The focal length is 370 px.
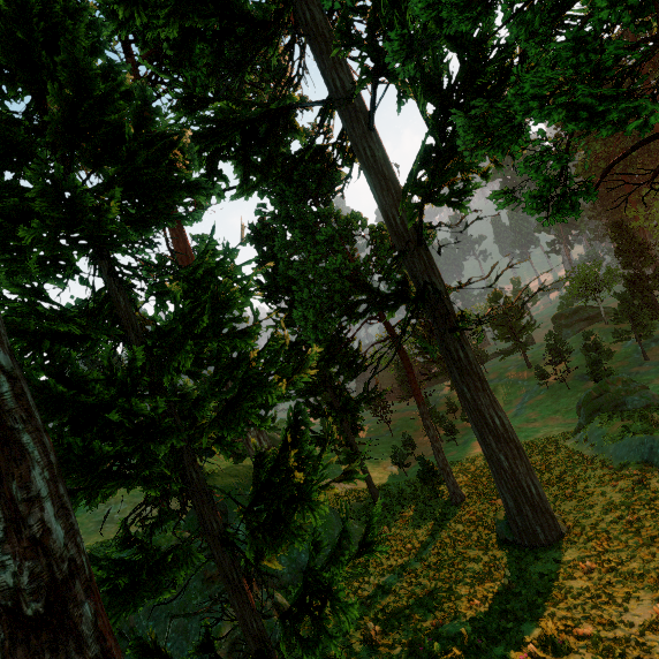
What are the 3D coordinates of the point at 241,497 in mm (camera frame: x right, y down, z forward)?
(-5436, 10389, 22706)

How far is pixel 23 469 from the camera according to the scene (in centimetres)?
173

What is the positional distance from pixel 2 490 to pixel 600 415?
3170cm

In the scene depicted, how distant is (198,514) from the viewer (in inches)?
226

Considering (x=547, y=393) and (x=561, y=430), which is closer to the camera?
(x=561, y=430)

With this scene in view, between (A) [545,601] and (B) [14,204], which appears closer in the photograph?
(B) [14,204]

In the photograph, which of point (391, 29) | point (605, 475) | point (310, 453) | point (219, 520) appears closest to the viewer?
point (219, 520)

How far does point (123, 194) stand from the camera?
6116 millimetres

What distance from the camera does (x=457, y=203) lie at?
51.5ft

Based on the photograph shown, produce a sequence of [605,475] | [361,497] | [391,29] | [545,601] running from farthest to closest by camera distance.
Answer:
[361,497], [605,475], [545,601], [391,29]

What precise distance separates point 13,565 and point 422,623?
14.9 m

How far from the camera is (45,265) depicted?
5.69 meters

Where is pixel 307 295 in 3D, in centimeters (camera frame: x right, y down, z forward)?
(-124, -189, 2072)

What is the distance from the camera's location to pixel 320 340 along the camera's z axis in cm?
2396

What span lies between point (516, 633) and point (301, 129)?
21695 mm

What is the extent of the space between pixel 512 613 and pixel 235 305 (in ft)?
42.9

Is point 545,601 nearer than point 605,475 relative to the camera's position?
Yes

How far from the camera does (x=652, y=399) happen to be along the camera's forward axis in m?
25.9

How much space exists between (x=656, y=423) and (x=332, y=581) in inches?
988

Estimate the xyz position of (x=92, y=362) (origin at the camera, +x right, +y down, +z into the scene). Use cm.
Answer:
(-3621, 508, 5698)

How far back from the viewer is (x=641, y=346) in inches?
1682

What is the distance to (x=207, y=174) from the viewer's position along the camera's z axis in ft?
66.5

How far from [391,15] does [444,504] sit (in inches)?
1075
